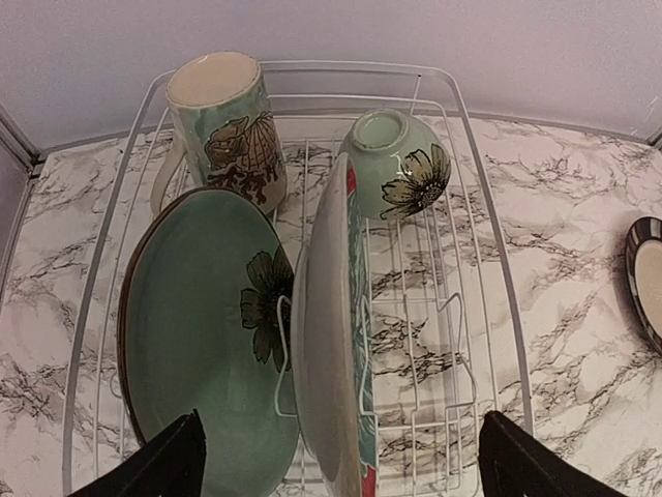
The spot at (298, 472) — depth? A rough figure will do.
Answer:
26 centimetres
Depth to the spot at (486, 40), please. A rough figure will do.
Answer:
35 centimetres
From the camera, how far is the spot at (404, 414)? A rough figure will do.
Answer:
29 centimetres
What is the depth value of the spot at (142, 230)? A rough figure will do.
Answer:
35 centimetres
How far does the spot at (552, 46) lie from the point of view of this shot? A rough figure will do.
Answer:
35 centimetres
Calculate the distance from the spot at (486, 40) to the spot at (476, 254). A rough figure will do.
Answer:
27 centimetres
